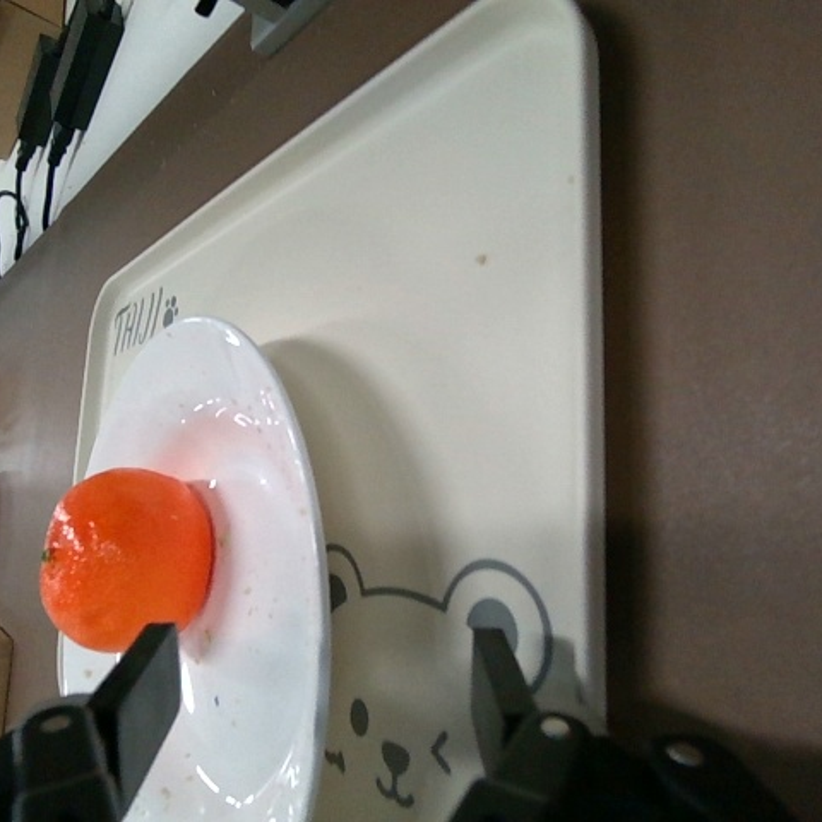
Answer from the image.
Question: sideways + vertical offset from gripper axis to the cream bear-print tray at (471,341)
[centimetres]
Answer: right: 3.8, up: 7.7

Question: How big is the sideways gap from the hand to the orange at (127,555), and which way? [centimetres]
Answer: left: 7.7

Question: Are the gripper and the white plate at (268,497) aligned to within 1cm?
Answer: nope

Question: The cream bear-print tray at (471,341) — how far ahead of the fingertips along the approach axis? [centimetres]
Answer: 2.3

